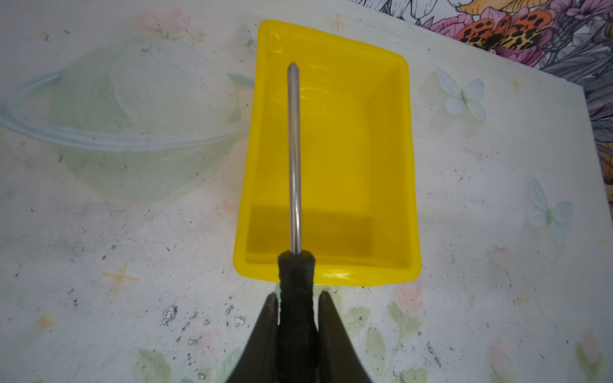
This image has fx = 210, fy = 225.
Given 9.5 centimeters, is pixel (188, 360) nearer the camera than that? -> no
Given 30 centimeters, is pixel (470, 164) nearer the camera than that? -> no
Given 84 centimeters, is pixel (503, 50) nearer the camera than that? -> yes
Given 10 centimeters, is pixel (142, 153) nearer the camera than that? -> no
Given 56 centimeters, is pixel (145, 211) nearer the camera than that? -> yes
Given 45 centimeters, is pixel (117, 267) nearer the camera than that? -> yes
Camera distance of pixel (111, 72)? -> 25.2 centimeters
